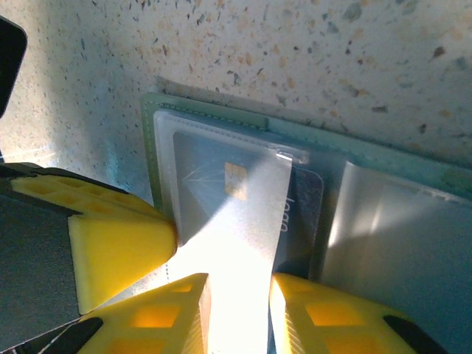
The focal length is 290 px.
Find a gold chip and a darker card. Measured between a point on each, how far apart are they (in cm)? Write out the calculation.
Gold chip: at (228, 191), depth: about 9.0 cm
Darker card: at (304, 214), depth: about 7.4 cm
Difference across the image: about 2.0 cm
Depth difference = 9.0 - 7.4 = 1.6 cm
Straight-line distance = sqrt(difference across the image^2 + depth difference^2) = sqrt(2.0^2 + 1.6^2) = 2.6 cm
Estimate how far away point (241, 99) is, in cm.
8.8
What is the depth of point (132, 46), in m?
0.119
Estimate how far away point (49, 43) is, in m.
0.178
